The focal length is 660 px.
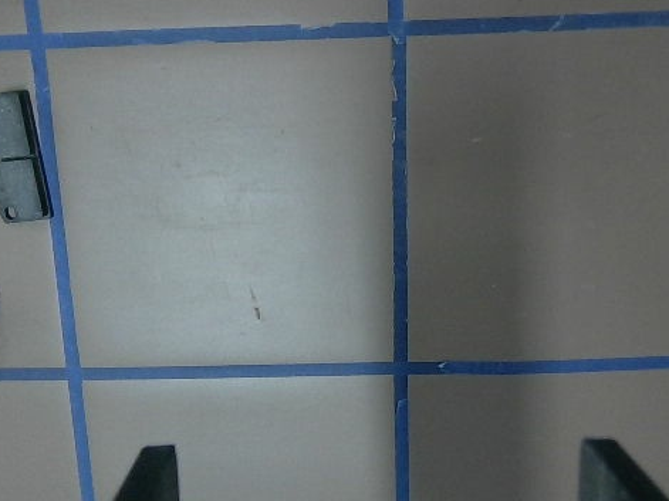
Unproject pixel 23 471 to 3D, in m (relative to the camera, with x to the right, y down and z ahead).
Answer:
(-0.240, 0.171, 0.512)

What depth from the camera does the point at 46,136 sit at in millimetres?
446

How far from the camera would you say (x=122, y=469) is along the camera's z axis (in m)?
0.510

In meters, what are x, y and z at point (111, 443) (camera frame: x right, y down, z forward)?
(-0.169, 0.147, 0.505)

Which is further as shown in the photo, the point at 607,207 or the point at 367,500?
the point at 367,500

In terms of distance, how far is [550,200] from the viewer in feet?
1.486

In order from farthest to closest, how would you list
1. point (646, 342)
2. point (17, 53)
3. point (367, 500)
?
point (367, 500), point (646, 342), point (17, 53)

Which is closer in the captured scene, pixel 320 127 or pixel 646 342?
pixel 320 127

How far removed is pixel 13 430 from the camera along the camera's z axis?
503mm

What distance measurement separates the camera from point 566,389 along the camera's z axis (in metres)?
0.488

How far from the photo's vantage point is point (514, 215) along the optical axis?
0.456 m

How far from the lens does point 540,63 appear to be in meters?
0.430

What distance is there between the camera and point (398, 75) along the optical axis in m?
0.433

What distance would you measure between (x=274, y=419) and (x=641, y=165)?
31.6 cm

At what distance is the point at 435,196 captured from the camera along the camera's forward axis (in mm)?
453

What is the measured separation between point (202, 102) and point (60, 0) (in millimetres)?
113

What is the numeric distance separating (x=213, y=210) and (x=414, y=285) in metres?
0.151

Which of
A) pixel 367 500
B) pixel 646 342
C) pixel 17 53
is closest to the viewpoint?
pixel 17 53

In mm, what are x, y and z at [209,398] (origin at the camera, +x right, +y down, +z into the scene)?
(-93, 110, 494)

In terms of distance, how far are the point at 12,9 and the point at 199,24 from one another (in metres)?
0.125

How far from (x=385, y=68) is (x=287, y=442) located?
0.926 feet

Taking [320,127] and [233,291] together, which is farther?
[233,291]

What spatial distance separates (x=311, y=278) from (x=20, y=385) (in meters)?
0.234
